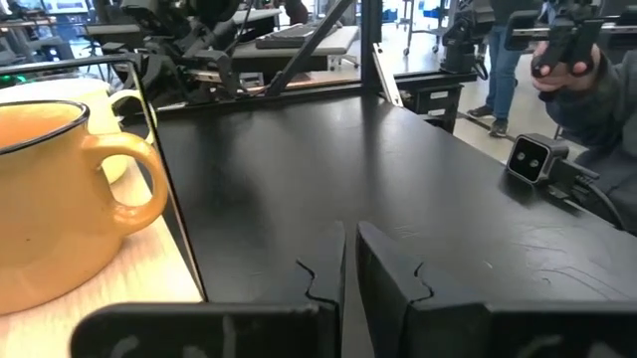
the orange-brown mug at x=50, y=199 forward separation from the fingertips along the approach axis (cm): 6.3
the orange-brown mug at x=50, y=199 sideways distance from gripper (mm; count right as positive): -158
